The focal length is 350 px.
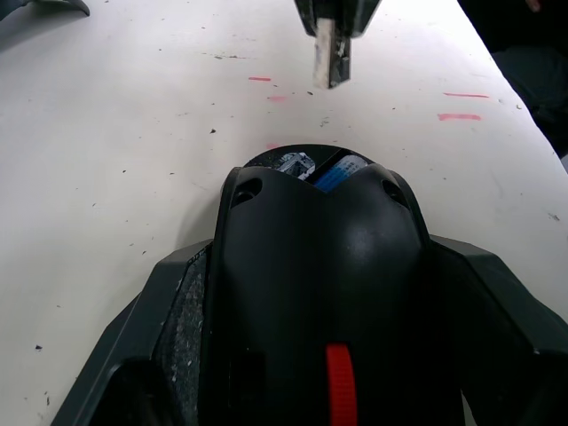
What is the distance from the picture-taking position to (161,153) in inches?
5.57

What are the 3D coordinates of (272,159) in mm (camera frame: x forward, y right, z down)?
(114, -3, -17)

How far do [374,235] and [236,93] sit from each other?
0.368 feet

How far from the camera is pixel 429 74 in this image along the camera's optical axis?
19.2 cm

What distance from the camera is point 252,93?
0.170m

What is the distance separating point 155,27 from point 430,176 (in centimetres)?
18.1

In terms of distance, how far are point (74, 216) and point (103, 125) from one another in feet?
0.163

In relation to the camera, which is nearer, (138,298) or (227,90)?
(138,298)

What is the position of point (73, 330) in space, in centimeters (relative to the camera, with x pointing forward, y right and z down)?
(9.6, -5.7, 3.3)

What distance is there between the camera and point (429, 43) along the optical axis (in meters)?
0.215

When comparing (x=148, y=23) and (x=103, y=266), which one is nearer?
(x=103, y=266)

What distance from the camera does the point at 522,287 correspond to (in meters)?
0.065

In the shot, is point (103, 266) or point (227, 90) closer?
point (103, 266)

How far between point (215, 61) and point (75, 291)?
0.448ft

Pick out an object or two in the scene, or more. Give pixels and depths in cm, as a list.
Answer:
- battery (339, 171): 10.7 cm

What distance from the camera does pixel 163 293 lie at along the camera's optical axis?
2.54 inches

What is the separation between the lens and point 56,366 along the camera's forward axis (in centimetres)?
9.0

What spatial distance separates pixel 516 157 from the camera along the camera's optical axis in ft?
0.496
